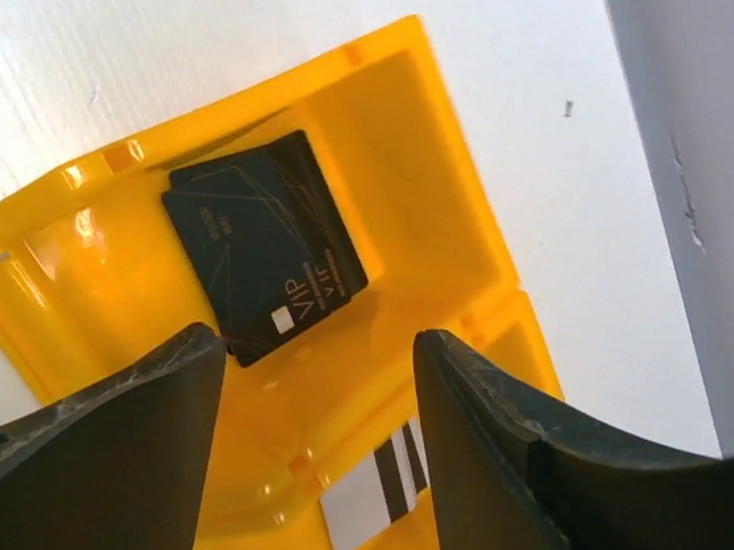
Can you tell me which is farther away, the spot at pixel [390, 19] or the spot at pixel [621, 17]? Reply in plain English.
The spot at pixel [621, 17] sits farther back.

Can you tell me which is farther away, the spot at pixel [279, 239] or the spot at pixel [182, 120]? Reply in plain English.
The spot at pixel [279, 239] sits farther back.

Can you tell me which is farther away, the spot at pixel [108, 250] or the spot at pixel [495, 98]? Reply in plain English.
The spot at pixel [495, 98] sits farther back.

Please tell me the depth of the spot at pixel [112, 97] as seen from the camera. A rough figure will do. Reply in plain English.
Maybe 22 cm.

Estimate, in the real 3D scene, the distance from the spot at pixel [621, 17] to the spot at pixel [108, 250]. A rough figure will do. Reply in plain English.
The distance is about 39 cm.

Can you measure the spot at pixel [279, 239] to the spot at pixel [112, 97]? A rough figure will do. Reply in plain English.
About 9 cm, straight-line.

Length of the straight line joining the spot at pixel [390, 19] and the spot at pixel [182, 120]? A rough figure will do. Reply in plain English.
It's about 18 cm.

